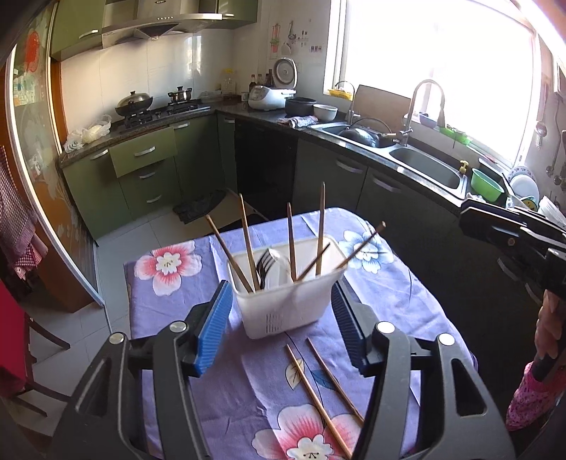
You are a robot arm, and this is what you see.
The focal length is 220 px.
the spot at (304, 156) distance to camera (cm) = 104.1
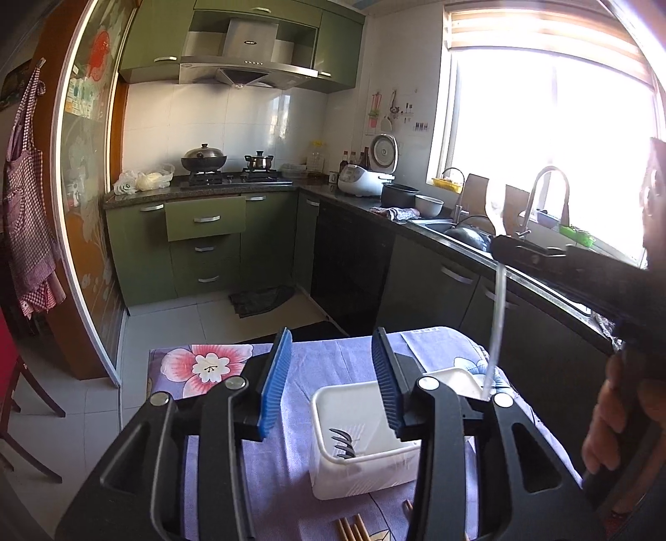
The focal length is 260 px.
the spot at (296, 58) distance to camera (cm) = 153.3
